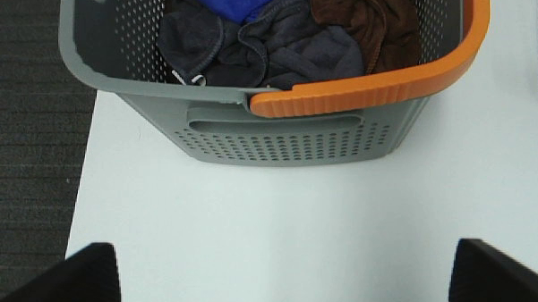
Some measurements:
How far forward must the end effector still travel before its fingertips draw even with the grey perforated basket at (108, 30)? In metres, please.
0.238 m

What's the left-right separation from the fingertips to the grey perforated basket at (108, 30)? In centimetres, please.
12.5 cm left

